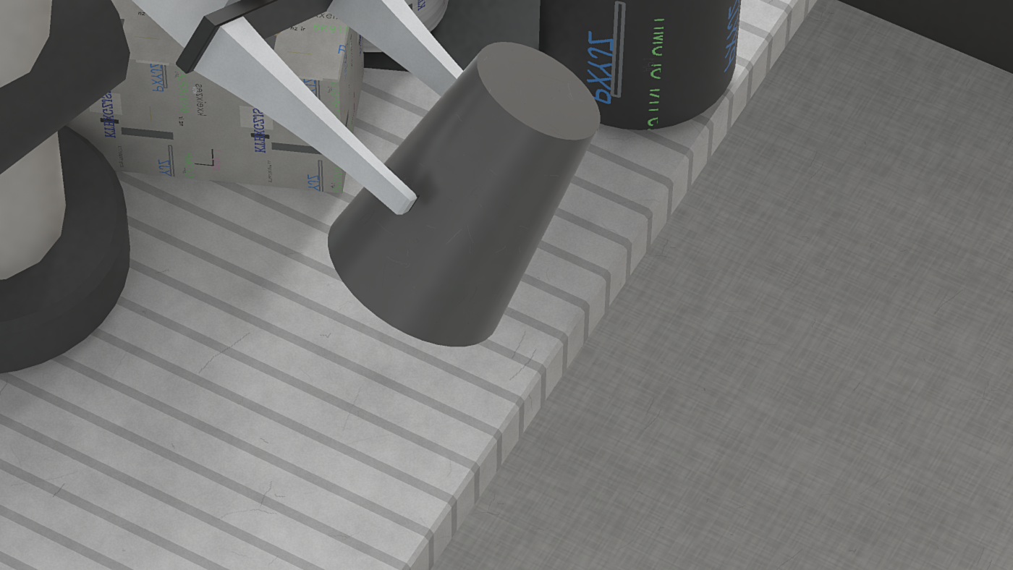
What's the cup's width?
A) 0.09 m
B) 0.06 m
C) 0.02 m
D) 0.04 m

B)

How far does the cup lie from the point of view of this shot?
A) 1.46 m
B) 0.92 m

A)

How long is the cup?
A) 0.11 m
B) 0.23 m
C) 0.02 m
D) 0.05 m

A)

